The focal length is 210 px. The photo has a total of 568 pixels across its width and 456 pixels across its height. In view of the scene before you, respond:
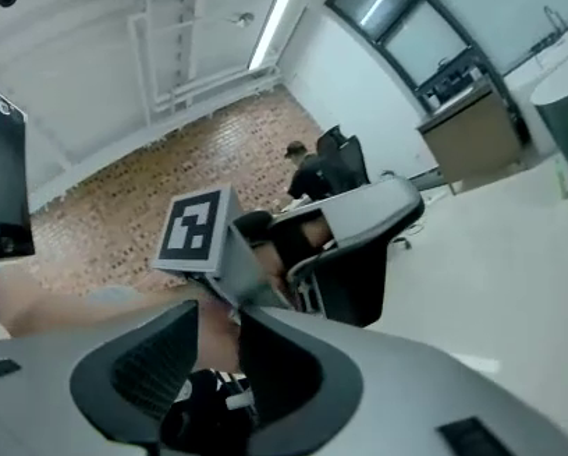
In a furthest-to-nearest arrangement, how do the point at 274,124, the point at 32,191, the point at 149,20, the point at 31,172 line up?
the point at 274,124, the point at 32,191, the point at 31,172, the point at 149,20

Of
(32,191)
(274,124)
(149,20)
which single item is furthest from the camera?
(274,124)

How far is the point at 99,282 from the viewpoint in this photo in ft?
5.351

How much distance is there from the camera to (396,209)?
117 mm

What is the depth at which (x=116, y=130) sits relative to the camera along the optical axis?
1.799 m

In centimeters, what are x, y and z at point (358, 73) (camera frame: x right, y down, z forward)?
(101.8, -181.3, 222.0)

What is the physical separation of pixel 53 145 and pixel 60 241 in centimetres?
106.1

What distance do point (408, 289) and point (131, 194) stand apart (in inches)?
103.02

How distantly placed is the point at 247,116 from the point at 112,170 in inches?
75.65

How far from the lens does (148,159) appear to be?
77.77 inches

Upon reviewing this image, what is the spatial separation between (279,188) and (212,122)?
124.4 centimetres

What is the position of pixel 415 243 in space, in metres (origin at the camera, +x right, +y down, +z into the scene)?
(1.110, 0.145, 1.752)

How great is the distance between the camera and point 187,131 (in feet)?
7.294

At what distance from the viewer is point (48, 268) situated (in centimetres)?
135.6

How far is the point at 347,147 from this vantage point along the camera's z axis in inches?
62.46

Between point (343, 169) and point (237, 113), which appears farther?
point (237, 113)

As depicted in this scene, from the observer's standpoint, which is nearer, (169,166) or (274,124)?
(169,166)

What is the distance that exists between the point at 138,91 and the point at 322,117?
102.47 inches

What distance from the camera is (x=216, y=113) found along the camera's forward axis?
7.997 feet

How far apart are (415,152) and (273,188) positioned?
6.026ft

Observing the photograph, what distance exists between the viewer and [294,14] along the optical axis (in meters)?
1.964

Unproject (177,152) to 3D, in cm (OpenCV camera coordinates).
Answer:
(-122.3, -88.4, 214.0)

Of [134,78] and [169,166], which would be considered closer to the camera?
[134,78]
